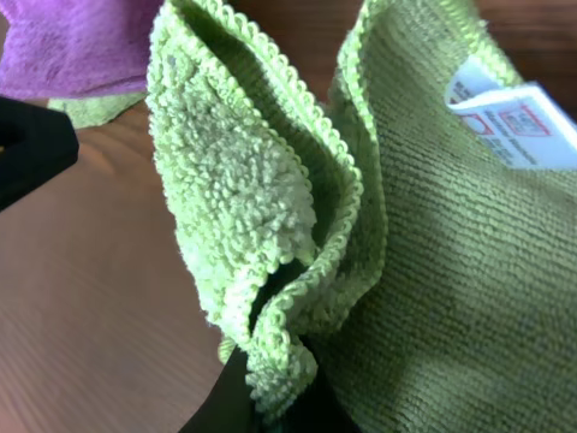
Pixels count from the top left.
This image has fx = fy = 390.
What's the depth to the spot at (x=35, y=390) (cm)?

24.8 cm or so.

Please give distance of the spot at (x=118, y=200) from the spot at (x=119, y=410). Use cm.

That's roughly 12.3 cm.

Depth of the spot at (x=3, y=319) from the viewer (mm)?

Looks like 285 mm.

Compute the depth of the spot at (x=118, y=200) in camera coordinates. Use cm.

Approximately 24.5 cm.

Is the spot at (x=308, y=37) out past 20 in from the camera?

No.

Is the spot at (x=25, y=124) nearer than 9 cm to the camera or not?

No.

